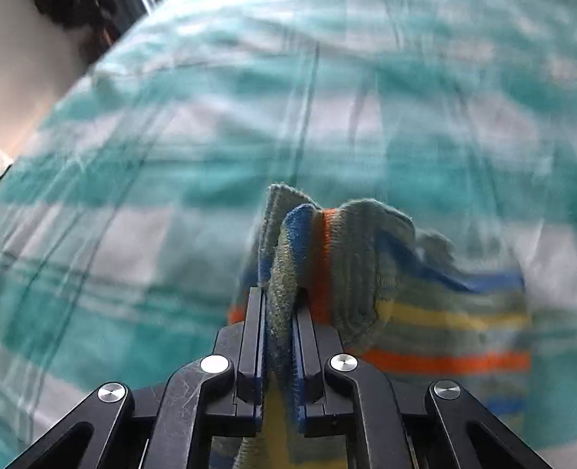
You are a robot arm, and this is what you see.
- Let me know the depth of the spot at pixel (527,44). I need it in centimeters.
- 43.6cm.
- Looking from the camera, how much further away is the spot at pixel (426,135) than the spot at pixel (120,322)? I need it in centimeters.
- 7.4cm.
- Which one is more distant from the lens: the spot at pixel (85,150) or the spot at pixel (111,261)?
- The spot at pixel (85,150).
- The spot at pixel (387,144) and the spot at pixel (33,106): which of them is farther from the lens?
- The spot at pixel (33,106).
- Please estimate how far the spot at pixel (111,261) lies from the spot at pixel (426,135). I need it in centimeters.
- 33.9cm.
